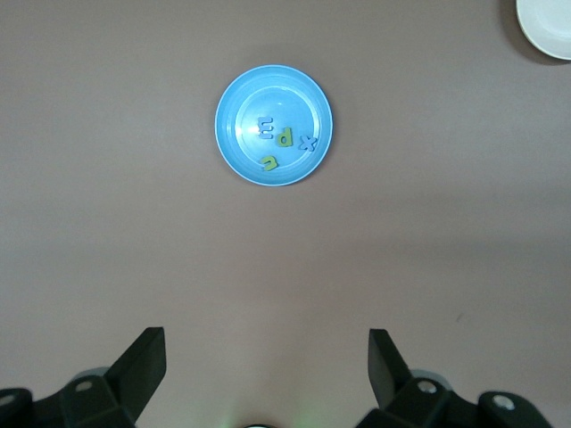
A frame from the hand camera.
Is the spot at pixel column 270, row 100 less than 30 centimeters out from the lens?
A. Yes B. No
B. No

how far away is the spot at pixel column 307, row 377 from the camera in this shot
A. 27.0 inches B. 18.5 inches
A. 27.0 inches

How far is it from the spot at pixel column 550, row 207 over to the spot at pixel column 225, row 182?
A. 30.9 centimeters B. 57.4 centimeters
B. 57.4 centimeters

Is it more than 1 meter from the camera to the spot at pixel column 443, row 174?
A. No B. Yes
A. No

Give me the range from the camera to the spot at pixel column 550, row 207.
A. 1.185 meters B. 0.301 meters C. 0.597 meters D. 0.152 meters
C. 0.597 meters

